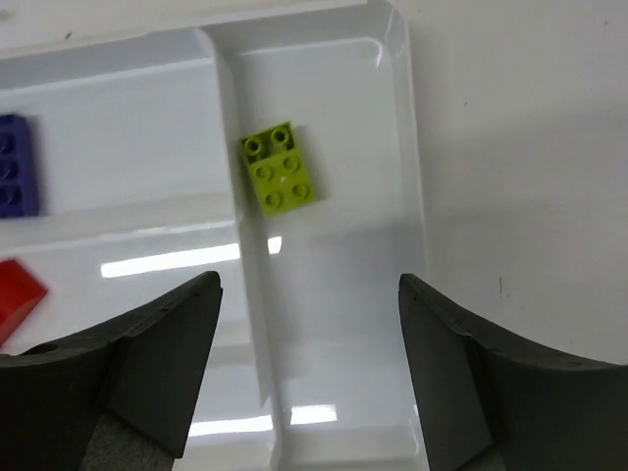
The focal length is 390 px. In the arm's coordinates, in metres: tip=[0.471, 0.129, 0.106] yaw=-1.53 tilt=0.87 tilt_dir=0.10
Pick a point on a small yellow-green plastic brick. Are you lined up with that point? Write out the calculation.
Small yellow-green plastic brick: at (273, 157)
Going straight down, the gripper lands at: (325, 263)
Error right in the image ≈ -0.027 m
Error up in the image ≈ 0.061 m
Image right, in the arm's axes = (cos(yaw), sin(yaw)) = (cos(-1.53), sin(-1.53)) = (0.041, -0.999)
Image up, in the arm's axes = (-sin(yaw), cos(yaw)) = (0.999, 0.041)
Move = error right × image right + error up × image up = -0.027 × (0.041, -0.999) + 0.061 × (0.999, 0.041) = (0.060, 0.029) m
Target = tip + move = (0.471, 0.129) + (0.060, 0.029) = (0.531, 0.158) m
Length of the move = √(0.060² + 0.029²) = 0.067 m
Lined up (within 0.02 m)? 0.067 ≥ 0.02, so no
